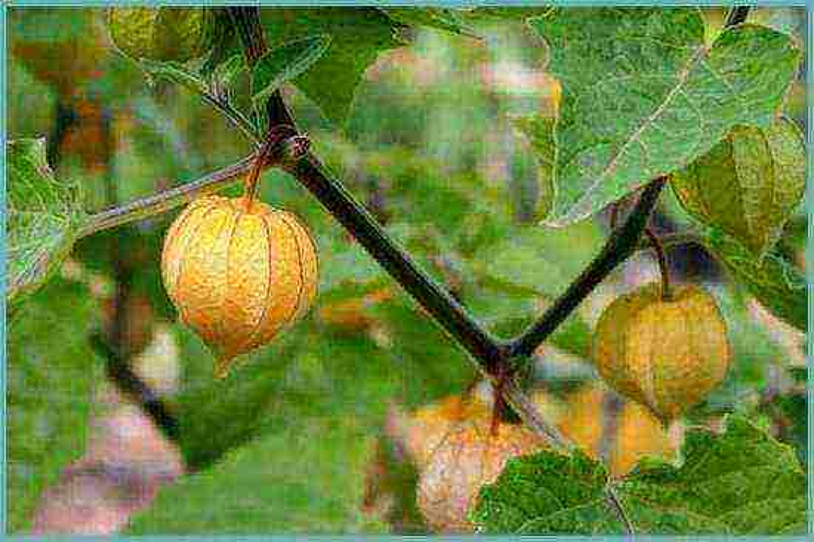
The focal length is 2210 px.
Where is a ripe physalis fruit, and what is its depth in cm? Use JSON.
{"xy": [239, 273], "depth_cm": 44.7}
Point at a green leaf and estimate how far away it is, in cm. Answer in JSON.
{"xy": [656, 490], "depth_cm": 50.1}
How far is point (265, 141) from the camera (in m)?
0.459
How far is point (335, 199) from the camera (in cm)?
46.8
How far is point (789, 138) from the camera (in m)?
0.480
